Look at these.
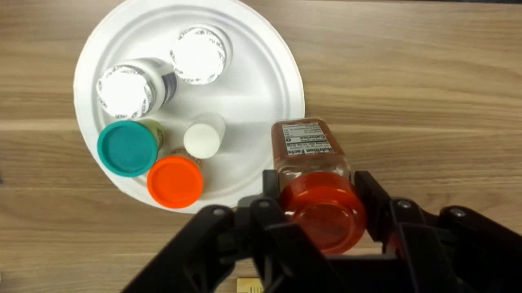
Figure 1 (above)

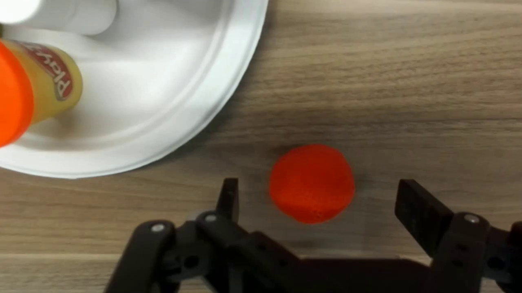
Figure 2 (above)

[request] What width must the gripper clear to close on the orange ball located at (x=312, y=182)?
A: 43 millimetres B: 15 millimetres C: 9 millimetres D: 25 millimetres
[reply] A
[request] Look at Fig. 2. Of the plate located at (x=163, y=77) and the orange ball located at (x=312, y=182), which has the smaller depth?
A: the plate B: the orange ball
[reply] B
